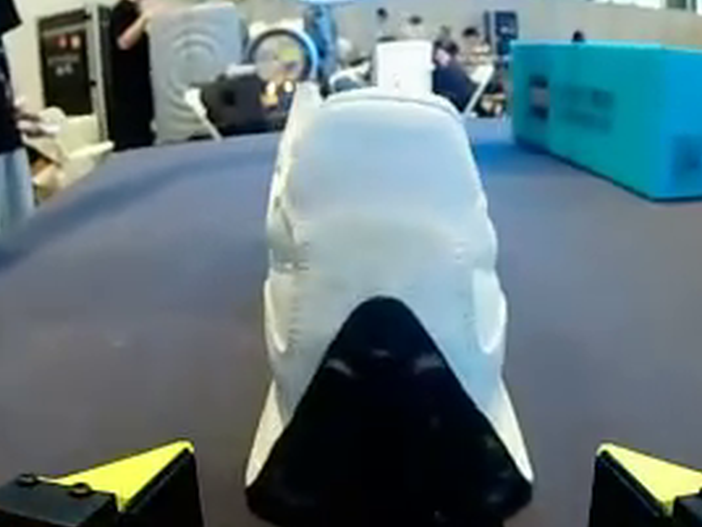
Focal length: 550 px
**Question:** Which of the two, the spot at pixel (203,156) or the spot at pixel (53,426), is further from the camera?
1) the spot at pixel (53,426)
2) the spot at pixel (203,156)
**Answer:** 2

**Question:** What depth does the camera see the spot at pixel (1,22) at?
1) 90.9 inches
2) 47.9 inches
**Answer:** 2

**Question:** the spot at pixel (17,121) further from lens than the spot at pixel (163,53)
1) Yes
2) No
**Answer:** 2

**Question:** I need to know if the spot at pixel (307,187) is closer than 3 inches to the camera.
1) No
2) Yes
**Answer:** 1

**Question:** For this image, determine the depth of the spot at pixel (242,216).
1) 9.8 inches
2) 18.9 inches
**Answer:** 2

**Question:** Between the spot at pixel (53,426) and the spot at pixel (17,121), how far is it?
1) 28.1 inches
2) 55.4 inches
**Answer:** 2

